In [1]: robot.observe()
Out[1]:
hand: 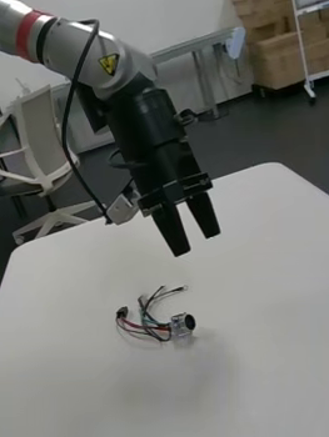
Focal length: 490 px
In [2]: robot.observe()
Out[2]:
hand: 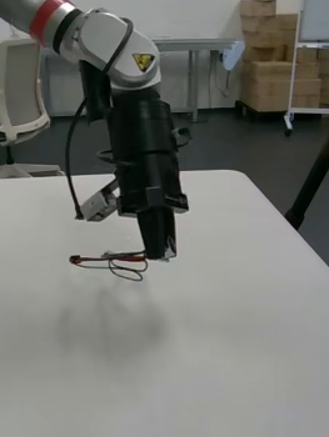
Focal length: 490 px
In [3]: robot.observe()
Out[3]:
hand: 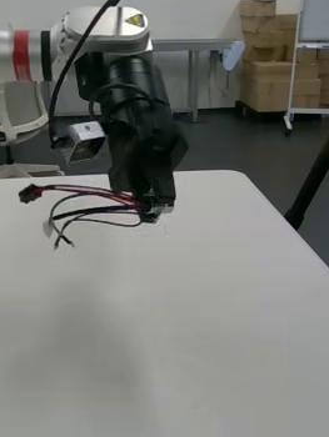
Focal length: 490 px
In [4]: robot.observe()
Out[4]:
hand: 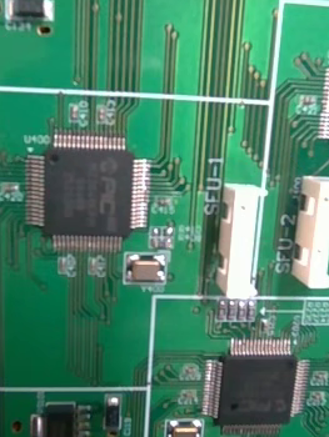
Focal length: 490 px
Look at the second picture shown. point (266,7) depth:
4.5m
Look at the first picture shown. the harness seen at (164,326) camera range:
0.7m
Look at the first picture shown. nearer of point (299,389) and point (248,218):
point (299,389)
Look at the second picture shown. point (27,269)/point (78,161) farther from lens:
point (78,161)
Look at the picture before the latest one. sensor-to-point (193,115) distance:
5.0m
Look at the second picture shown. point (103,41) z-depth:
0.6m
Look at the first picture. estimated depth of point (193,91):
4.9m
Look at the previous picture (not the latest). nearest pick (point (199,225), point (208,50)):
point (199,225)
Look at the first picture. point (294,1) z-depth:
4.2m
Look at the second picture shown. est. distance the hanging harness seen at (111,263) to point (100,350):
0.2m
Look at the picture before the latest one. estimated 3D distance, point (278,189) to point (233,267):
2.5m
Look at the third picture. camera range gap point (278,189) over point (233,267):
2.4m
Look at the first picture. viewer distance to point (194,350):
0.7m
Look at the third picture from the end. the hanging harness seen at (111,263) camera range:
0.8m
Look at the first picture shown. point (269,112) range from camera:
4.5m
